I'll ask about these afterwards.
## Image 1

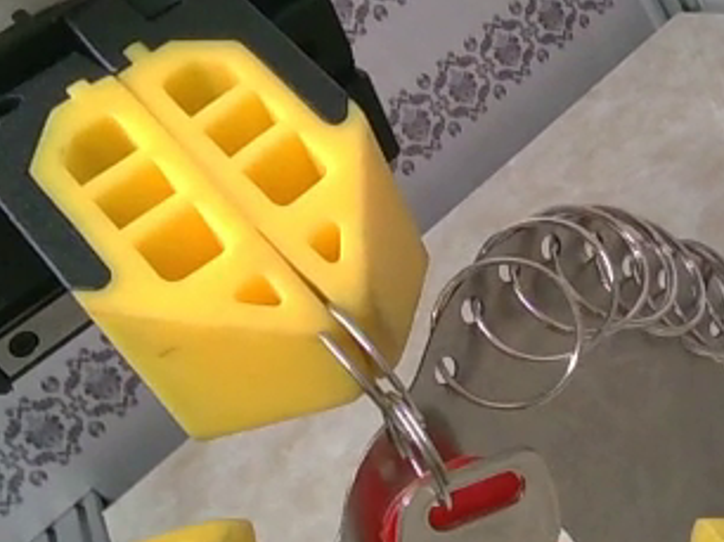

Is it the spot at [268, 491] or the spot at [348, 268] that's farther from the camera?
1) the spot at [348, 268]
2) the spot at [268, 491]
2
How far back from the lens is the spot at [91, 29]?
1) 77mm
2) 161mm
2
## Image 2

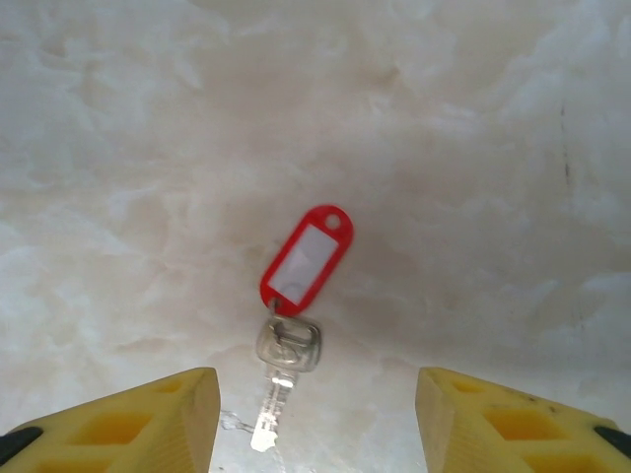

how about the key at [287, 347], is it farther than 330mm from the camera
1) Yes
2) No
2
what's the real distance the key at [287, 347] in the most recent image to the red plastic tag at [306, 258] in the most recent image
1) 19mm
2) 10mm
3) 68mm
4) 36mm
4
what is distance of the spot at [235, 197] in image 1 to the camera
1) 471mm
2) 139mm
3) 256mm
2
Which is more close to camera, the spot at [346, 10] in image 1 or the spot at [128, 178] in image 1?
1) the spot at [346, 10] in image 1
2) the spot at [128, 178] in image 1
2
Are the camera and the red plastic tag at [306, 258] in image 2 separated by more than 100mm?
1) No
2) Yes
2
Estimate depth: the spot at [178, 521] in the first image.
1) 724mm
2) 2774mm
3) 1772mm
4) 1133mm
1
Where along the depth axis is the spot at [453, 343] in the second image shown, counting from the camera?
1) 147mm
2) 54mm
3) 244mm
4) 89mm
1
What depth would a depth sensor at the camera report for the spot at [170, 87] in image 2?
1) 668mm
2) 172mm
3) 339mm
2
